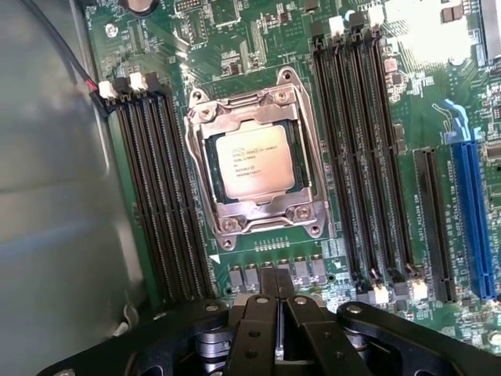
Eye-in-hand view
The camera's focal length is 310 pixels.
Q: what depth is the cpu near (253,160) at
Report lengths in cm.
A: about 18 centimetres
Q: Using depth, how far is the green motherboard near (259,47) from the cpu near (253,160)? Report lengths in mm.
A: about 68 millimetres
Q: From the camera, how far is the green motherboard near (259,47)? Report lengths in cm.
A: about 18 centimetres
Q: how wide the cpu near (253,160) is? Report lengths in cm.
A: about 4 centimetres
